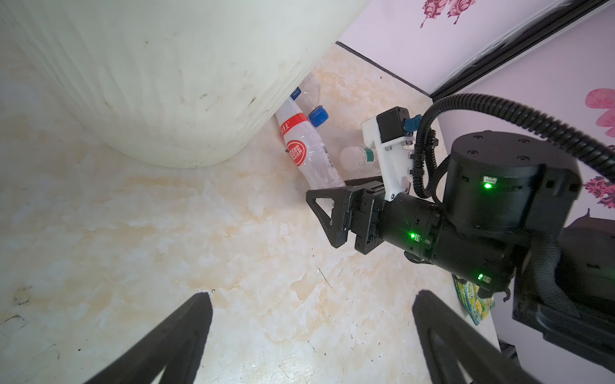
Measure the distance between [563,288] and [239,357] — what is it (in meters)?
0.290

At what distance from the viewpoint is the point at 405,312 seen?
39.2 cm

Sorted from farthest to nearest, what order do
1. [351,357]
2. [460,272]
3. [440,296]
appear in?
[440,296] → [351,357] → [460,272]

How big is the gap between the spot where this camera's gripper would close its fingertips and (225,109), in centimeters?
13.2

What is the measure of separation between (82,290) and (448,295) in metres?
0.600

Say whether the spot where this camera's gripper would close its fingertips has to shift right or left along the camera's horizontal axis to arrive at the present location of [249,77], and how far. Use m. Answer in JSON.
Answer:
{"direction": "left", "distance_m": 0.037}

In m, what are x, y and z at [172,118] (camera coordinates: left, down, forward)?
(0.100, -0.043, 0.155)

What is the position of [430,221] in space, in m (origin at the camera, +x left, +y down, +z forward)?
(-0.114, 0.035, 0.205)

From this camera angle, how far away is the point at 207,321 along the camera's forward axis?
94 millimetres

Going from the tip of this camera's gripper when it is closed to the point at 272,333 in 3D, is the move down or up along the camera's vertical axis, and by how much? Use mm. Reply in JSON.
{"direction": "down", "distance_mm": 121}

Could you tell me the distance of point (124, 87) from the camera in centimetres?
12.6

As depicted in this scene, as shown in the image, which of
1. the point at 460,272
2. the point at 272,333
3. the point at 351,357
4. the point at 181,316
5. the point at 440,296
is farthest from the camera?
the point at 440,296

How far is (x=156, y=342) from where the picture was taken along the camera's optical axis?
2.53 inches

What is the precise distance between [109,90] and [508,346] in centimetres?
90.4

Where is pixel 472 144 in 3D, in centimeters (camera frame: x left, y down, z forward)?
(-12.4, -2.8, 16.5)

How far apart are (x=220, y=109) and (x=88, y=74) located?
0.071 metres

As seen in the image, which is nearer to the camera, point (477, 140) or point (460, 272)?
point (477, 140)

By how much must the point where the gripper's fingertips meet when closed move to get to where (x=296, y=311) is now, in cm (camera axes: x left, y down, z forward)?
(1.9, 10.9, 19.1)

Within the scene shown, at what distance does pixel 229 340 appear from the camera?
9.32 inches

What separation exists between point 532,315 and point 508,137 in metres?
0.122

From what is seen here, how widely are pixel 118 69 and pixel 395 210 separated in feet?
0.783

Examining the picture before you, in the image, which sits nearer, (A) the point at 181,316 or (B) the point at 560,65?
(A) the point at 181,316

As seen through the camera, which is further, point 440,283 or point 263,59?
point 440,283

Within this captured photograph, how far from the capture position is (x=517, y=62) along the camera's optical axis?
0.608 m

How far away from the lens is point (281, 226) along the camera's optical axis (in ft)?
1.008

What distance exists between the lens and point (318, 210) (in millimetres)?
274

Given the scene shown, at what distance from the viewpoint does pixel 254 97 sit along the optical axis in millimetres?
154
